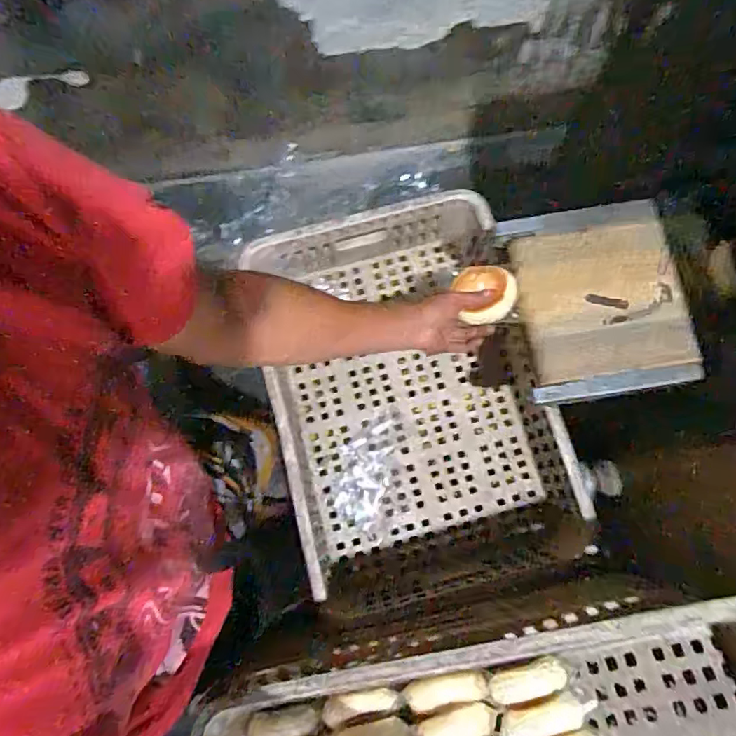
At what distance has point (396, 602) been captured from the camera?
85.6cm

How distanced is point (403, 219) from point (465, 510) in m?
0.513

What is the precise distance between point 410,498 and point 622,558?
0.340 meters

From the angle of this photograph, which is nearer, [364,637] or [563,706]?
[563,706]

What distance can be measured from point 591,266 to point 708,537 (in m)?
0.440

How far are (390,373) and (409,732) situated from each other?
0.559 m

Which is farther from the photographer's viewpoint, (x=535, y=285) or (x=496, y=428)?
(x=496, y=428)

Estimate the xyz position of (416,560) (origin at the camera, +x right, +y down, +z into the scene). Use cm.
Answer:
(8.0, 31.6, 89.4)

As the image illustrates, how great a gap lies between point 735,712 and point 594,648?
146mm

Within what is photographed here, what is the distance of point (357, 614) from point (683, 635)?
44.4 centimetres

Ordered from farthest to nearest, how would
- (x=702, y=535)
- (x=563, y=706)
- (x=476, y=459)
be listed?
(x=476, y=459), (x=702, y=535), (x=563, y=706)

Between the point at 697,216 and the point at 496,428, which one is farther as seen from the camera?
the point at 496,428

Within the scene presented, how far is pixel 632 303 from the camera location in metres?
0.707

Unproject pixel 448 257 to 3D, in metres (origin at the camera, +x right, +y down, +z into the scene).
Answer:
(0.153, -0.210, 1.037)

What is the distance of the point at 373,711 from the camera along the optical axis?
1.998 ft

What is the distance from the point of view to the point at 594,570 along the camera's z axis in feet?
2.745

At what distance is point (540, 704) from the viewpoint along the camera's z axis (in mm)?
572

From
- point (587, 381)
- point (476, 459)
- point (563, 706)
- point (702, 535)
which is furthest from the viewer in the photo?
point (476, 459)

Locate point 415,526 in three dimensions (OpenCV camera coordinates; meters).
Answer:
(0.081, 0.268, 0.922)

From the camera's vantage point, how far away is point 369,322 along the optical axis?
626mm

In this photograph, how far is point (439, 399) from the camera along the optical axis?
3.198 ft

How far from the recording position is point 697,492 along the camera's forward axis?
83.4 centimetres

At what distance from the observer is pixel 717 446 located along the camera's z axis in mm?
833
